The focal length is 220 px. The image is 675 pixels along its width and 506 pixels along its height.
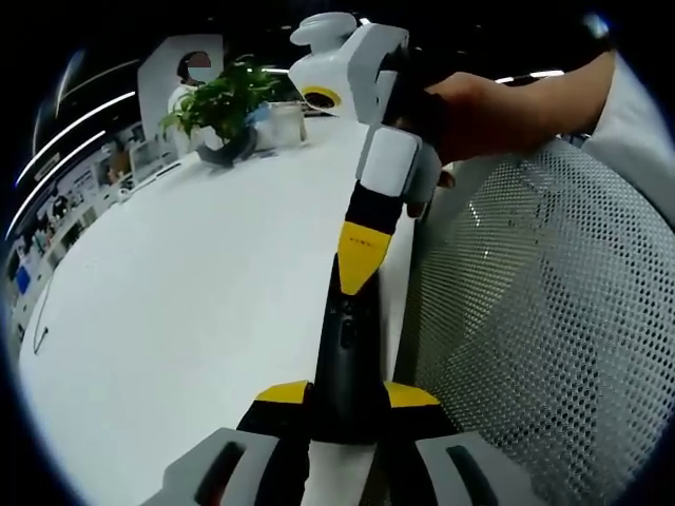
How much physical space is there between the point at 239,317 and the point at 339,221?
15.4 centimetres

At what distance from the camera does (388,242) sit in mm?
111

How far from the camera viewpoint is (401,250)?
0.704 feet

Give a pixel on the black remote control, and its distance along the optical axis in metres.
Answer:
(346, 358), 0.110 metres

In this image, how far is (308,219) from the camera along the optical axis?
26.2cm

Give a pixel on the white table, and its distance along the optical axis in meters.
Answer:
(190, 306), 0.170 meters

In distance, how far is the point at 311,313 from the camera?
6.60 inches

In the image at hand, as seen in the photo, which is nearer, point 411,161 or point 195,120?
point 411,161

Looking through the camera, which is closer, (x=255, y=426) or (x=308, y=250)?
(x=255, y=426)

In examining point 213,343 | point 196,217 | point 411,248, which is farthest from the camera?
point 196,217

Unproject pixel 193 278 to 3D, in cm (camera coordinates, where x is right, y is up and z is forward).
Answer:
(-16.4, -0.9, 19.5)

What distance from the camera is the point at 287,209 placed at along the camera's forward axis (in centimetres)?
28.4

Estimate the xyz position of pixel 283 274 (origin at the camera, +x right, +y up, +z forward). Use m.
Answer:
(-0.060, -0.004, 0.198)

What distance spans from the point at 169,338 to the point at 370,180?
7.96 inches

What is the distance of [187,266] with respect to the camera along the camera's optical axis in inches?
8.22

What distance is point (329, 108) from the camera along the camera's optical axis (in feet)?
0.412

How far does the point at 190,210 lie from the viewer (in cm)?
31.2

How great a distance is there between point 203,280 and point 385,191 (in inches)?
7.73

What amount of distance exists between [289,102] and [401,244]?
52.3cm
